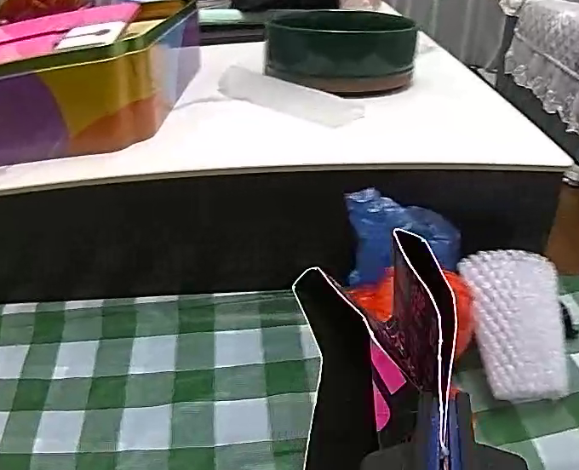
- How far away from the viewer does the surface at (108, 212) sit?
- roughly 333 mm
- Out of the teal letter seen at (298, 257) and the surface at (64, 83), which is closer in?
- not visible
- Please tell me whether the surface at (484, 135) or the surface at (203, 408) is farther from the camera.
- the surface at (484, 135)
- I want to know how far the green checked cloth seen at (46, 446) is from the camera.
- roughly 268 mm
